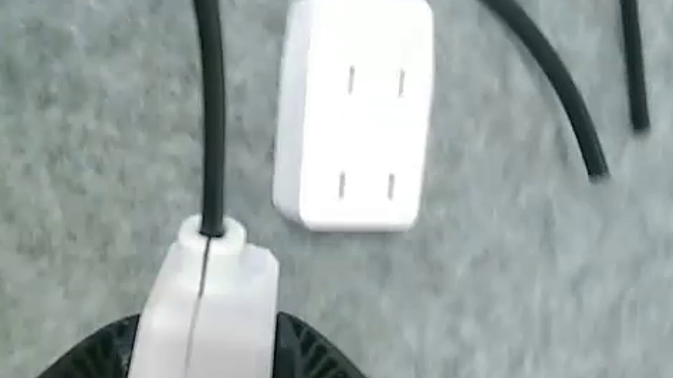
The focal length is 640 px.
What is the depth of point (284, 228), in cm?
15.7
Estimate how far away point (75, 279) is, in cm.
14.2
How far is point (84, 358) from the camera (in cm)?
11.3
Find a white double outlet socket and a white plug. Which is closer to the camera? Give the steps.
White double outlet socket: at (357, 112), depth ~ 13.8 cm
White plug: at (199, 373), depth ~ 11.4 cm
Depths: 11.4 < 13.8
Closer to the camera: white plug
